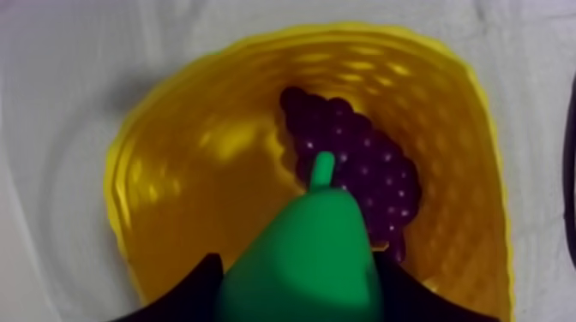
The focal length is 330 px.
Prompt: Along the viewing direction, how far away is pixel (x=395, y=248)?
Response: 21.7 cm, roughly.

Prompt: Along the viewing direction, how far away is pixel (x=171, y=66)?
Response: 25.8 cm, roughly.

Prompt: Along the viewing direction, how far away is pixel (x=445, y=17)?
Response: 22.3 cm, roughly.

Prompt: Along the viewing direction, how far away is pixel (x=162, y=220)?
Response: 18.5 cm, roughly.

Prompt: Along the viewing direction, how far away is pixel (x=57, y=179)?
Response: 28.5 cm, roughly.

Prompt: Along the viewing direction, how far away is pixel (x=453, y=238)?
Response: 19.2 cm, roughly.

